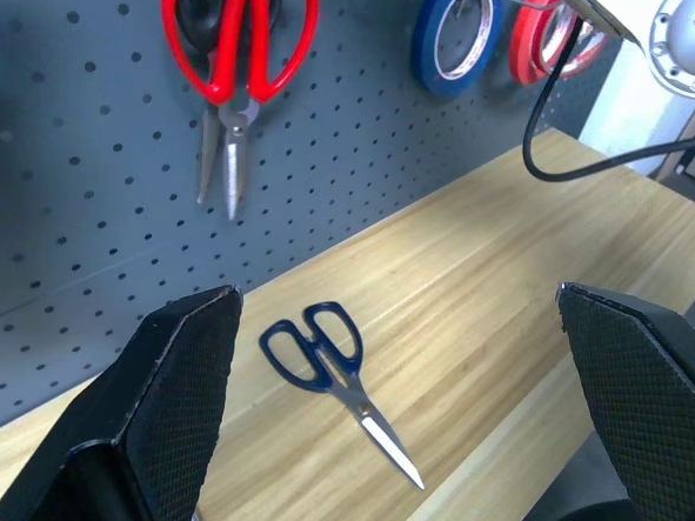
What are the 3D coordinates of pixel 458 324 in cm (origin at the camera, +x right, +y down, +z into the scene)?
(10.1, 5.8, 42.3)

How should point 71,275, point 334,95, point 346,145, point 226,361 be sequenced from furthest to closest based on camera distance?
point 346,145, point 334,95, point 71,275, point 226,361

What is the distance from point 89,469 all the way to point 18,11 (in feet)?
0.774

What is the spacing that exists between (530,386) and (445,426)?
0.085 meters

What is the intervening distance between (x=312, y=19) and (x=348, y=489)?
30.5cm

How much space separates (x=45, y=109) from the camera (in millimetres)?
240

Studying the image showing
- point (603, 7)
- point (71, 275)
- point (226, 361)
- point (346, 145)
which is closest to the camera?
point (226, 361)

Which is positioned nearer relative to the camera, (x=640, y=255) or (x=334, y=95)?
(x=334, y=95)

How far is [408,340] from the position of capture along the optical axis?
40.9 cm

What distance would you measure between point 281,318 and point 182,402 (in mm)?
351

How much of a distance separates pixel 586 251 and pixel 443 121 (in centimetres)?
21.0

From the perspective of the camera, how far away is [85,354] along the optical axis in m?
0.356

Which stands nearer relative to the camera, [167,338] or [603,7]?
[167,338]

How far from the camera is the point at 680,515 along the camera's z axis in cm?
6.4

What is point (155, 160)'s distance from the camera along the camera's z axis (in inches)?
11.65

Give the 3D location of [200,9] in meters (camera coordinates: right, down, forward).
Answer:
(-0.076, -0.131, 0.239)

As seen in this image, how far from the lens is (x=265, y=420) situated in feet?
1.161

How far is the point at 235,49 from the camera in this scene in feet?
0.830

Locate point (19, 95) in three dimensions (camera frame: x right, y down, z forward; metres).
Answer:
(-0.162, -0.081, 0.228)

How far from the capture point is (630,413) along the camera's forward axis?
0.076 m

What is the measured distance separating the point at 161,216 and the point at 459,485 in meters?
0.284

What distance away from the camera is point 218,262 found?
39.0 cm

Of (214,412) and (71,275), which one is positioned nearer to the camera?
(214,412)
